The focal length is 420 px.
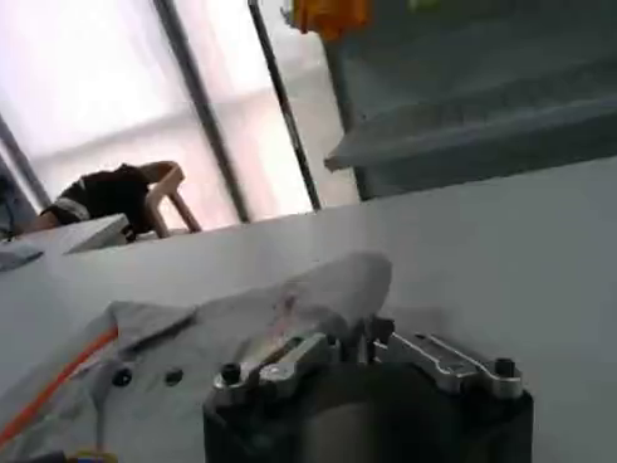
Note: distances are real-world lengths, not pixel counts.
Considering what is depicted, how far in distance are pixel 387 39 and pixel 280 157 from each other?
0.744 metres

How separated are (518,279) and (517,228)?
0.085 m

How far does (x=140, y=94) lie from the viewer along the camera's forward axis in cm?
197.1

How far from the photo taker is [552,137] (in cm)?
123.2

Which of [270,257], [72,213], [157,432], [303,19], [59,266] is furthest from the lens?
[72,213]

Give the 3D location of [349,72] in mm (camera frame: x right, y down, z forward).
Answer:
(140, -524, 1376)

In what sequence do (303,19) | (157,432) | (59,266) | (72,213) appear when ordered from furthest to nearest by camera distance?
1. (72,213)
2. (303,19)
3. (59,266)
4. (157,432)

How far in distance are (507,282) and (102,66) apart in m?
2.127

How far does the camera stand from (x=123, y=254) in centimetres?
69.7

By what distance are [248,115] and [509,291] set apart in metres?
1.684

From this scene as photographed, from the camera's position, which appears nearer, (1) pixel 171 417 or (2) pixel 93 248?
(1) pixel 171 417

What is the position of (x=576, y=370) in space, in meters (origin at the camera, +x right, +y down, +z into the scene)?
(0.150, 0.078, 0.218)

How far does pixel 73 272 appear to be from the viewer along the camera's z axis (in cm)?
69.8

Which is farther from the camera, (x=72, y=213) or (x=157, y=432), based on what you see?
(x=72, y=213)

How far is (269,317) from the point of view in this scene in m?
0.325

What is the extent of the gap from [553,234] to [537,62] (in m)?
1.086

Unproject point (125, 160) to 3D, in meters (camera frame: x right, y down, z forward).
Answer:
(-0.912, -0.354, 2.170)

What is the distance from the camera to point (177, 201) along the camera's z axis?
1.708 metres

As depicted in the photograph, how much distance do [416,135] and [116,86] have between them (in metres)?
1.552

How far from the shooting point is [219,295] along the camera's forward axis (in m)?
0.451

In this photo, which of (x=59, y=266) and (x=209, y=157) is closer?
(x=59, y=266)

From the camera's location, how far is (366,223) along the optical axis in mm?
499

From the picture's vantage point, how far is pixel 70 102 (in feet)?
6.937
